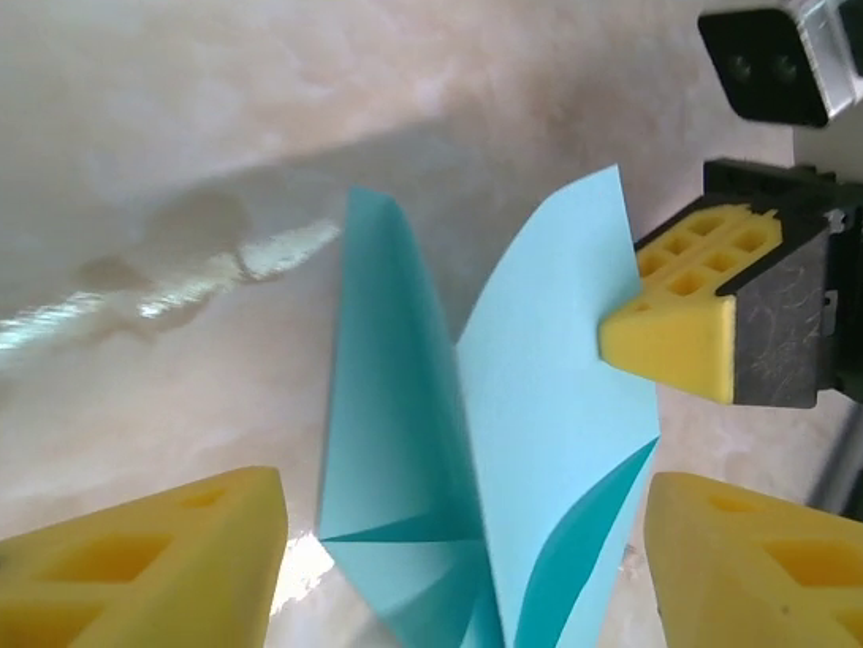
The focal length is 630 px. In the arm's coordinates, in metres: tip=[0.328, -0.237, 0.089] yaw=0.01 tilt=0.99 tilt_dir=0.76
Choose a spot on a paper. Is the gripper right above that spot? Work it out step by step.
Paper: pixel (425, 496)
Going straight down, the gripper lands at: (226, 451)
Gap right in the image ≈ 0.061 m
Gap up in the image ≈ -0.019 m
Image right, in the arm's axes = (cos(yaw), sin(yaw)) = (cos(0.01), sin(0.01)) = (1.000, 0.010)
Image up, in the arm's axes = (-sin(yaw), cos(yaw)) = (-0.010, 1.000)
Move = gap right × image right + gap up × image up = 0.061 × (1.000, 0.010) + (-0.019) × (-0.010, 1.000) = (0.061, -0.018) m
New position = tip + move = (0.328, -0.237) + (0.061, -0.018) = (0.389, -0.255) m
Distance to move = √(0.061² + (-0.018)²) = 0.064 m
Lined up (within 0.02 m)? 0.064 ≥ 0.02, so no
